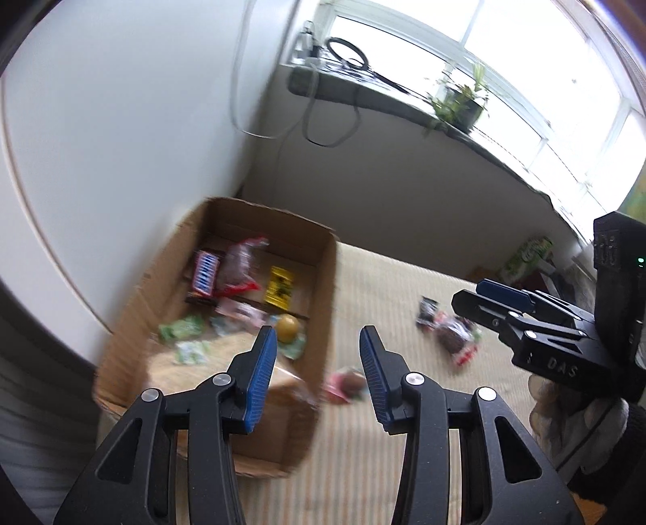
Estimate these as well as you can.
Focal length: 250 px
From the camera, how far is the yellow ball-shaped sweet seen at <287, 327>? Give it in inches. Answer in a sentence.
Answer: The camera is separated from the yellow ball-shaped sweet seen at <287, 327> by 9.5 in.
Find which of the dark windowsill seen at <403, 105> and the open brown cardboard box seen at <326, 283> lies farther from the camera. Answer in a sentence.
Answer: Ranking the dark windowsill seen at <403, 105> and the open brown cardboard box seen at <326, 283> by depth, the farther comes out as the dark windowsill.
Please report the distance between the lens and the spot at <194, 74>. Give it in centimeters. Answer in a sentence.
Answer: The camera sees the spot at <194, 74> at a depth of 17.9 cm.
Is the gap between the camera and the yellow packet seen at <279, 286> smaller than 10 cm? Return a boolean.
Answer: False
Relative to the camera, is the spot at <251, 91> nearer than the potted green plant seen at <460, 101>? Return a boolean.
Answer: True
